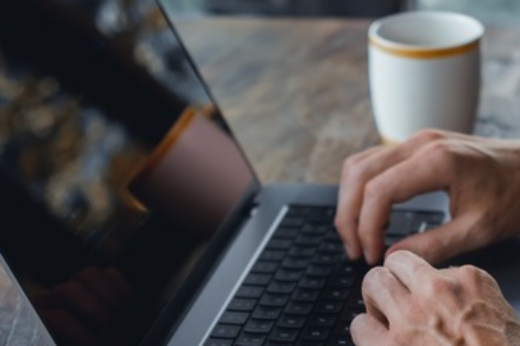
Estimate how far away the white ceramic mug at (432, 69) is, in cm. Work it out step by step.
Endpoints: (405, 12), (405, 140)
True size ≈ 12.4 cm
Size in the image = 140 - 12 = 128 px
Focal length ≈ 1290 px
Distance = focal length · true size / size in the image = 1290 · 12.4 / 128 = 125.0 cm
